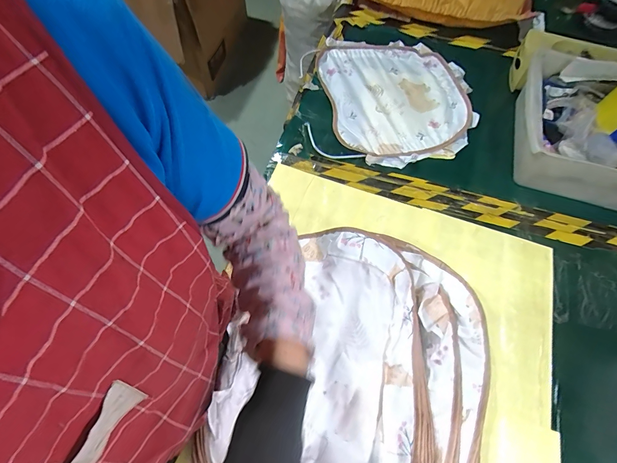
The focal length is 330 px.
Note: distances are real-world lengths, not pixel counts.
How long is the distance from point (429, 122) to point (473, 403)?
0.65m

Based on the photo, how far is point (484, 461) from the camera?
531 mm

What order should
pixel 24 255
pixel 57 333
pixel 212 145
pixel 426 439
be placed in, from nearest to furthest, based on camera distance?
1. pixel 24 255
2. pixel 57 333
3. pixel 212 145
4. pixel 426 439

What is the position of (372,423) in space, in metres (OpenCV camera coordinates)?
(0.096, 0.286, 0.491)

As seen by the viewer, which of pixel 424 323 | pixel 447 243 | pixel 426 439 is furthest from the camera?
pixel 447 243

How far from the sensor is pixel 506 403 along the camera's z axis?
562mm

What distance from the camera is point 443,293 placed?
555 mm

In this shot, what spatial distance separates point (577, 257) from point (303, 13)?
112.2 centimetres

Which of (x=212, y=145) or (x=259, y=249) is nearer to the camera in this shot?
(x=212, y=145)

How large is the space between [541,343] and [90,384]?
0.69m

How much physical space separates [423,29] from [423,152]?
51.0cm

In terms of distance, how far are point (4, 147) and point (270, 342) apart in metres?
0.23

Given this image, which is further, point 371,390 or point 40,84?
point 371,390

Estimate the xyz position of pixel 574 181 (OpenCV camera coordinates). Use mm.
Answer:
(557, -104, 690)

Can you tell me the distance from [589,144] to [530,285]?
318mm

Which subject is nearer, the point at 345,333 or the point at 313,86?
the point at 345,333

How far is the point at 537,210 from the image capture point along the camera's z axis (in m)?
0.72

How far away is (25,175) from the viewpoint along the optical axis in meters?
0.15

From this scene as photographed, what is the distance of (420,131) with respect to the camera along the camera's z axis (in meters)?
0.82

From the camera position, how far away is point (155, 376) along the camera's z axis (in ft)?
0.81

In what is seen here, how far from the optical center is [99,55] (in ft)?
0.60

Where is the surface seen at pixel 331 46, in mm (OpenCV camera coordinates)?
(64, -517, 918)

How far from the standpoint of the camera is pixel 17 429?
0.551ft
